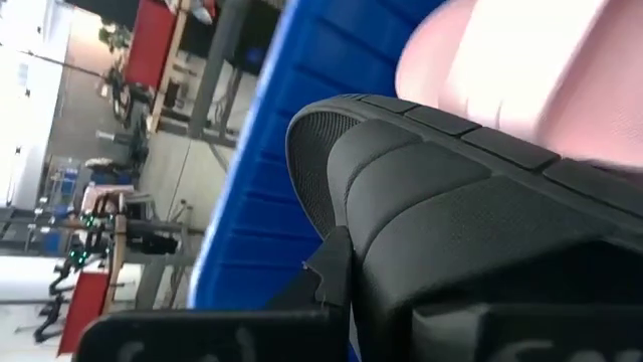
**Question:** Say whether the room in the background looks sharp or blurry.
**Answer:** Somewhat blurry

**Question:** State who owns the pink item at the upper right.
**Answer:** Can't tell from the photo

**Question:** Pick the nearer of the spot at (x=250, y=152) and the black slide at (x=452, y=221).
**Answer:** the black slide at (x=452, y=221)

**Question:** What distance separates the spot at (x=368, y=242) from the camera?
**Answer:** roughly 8.5 centimeters

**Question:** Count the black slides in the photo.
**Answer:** There is one black slide.

